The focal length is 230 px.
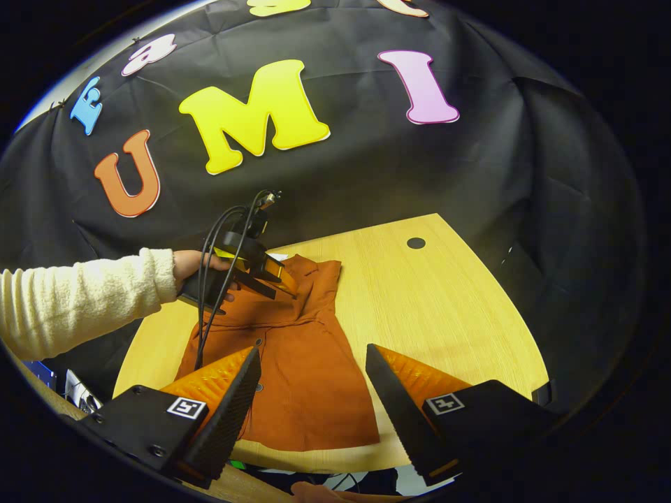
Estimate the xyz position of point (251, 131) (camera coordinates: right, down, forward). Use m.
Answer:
(-0.196, -0.337, 0.455)

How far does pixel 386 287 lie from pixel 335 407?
319 mm

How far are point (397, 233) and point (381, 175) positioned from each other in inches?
8.18

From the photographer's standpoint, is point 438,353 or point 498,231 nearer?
point 438,353

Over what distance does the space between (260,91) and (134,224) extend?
25.02 inches

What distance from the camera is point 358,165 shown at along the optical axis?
0.562 metres

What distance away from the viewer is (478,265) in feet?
1.593

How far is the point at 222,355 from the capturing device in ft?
1.379

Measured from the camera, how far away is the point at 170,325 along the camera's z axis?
0.544 meters

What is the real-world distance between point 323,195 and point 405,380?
580 millimetres

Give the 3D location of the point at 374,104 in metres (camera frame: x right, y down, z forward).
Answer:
(0.111, -0.417, 0.448)

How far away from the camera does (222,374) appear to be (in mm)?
96

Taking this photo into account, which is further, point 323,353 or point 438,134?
point 438,134

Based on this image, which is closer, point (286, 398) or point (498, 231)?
point (286, 398)

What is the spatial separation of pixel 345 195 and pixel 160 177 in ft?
1.821

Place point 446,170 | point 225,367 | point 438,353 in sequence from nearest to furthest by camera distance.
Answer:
point 225,367, point 438,353, point 446,170

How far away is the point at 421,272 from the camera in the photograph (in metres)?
0.522

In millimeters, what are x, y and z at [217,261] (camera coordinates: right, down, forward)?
(-182, 17, 316)

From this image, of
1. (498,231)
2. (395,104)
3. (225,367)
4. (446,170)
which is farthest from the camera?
(498,231)

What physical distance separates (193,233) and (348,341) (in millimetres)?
593

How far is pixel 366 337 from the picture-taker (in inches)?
16.28

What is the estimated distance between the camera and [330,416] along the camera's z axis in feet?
0.910

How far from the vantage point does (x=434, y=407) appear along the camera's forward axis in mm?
65
